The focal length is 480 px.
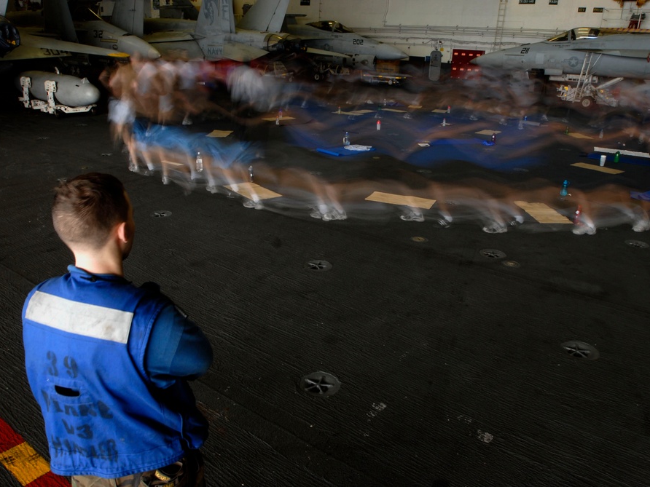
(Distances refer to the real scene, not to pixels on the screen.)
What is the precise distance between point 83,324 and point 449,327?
3.13 metres

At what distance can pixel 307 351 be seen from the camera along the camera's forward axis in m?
3.61

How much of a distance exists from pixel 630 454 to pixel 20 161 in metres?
9.66

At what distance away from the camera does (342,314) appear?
412 cm

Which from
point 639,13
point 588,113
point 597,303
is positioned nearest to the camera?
point 597,303

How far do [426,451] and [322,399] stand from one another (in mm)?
746

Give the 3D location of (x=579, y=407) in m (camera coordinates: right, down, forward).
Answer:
(1.67, 1.07, 3.06)

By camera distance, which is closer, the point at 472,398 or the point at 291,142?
the point at 472,398

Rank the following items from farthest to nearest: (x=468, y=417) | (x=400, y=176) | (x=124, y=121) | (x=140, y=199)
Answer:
(x=124, y=121)
(x=400, y=176)
(x=140, y=199)
(x=468, y=417)

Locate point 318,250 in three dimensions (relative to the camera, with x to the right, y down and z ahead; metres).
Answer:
(-0.08, 0.07, 5.41)

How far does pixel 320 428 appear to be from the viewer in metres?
2.88

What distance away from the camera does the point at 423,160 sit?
9.65 metres

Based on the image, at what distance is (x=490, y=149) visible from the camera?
10.7 meters

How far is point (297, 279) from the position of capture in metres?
4.74

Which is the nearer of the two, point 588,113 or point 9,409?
point 9,409

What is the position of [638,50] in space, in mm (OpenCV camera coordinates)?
(10722, -6599, 15957)

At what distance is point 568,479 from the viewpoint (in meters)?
2.54

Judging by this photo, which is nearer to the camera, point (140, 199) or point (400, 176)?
point (140, 199)

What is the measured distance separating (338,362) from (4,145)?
31.0 feet

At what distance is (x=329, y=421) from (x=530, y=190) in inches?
248

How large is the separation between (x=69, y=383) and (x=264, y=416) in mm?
1693

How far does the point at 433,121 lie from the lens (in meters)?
14.1

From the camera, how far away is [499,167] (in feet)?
30.2
